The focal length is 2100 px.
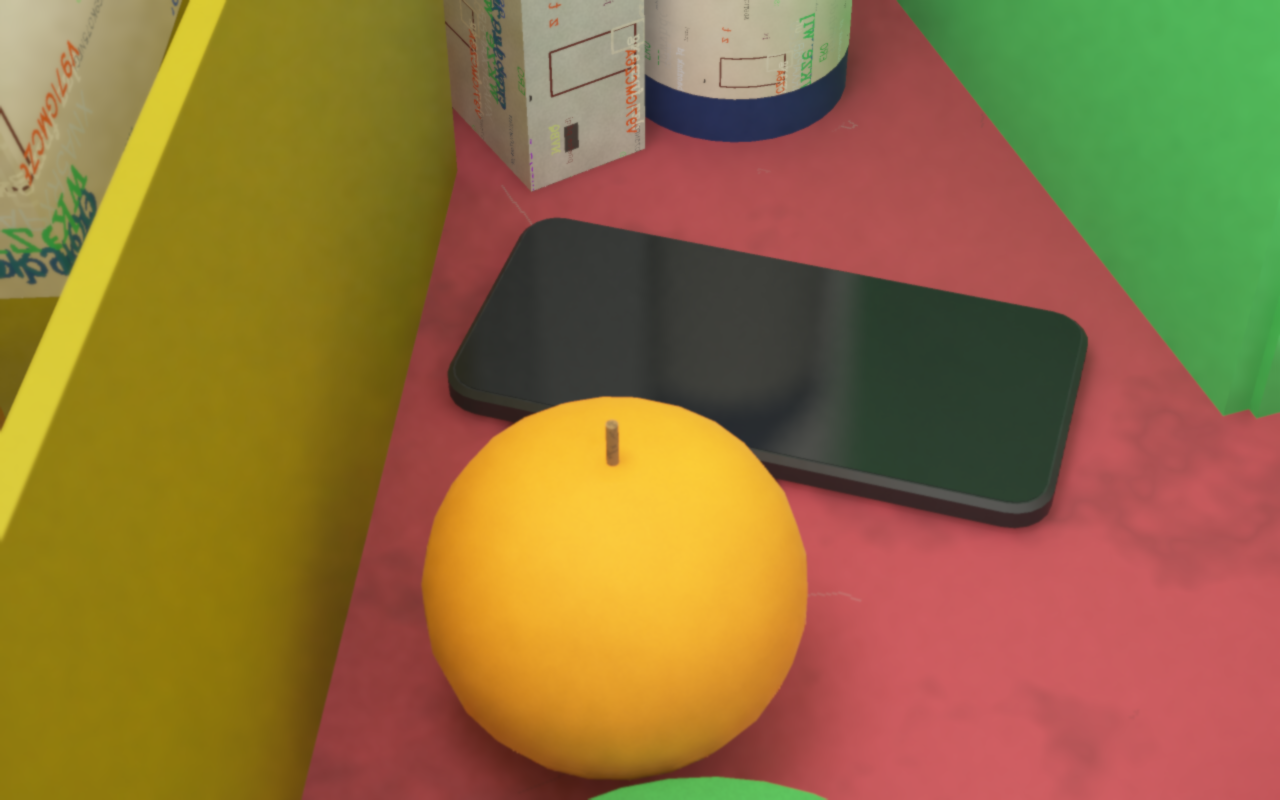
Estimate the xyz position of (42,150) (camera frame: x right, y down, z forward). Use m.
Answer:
(-0.101, -0.042, 0.357)

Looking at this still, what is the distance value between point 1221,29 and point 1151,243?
0.231ft

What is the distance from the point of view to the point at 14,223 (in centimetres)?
35.9

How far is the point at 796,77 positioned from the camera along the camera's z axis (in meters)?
0.586

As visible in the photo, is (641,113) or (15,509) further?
(641,113)

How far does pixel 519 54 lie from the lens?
0.551 metres

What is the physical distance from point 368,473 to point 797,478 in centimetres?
10.1

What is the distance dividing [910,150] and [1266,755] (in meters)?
0.217

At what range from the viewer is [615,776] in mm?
417

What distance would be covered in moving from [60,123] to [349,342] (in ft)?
0.347

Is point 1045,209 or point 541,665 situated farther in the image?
point 1045,209

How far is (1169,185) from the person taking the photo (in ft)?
1.686

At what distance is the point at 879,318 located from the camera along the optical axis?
1.738 ft

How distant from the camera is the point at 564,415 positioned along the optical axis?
1.375 ft

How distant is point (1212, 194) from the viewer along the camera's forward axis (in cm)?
49.6

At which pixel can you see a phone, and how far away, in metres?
(787, 365), 0.517 metres

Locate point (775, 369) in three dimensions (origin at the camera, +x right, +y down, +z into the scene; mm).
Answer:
(33, -7, 516)

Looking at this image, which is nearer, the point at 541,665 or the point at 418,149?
the point at 541,665
